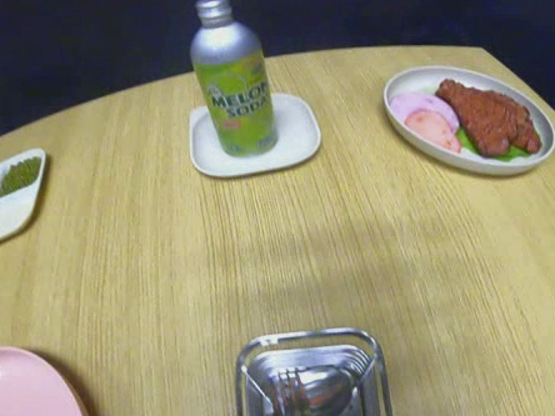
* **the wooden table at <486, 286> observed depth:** 0.300 m.
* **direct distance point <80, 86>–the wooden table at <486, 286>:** 0.723 m.
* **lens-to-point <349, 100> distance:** 0.491 m.
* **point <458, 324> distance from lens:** 0.281 m.
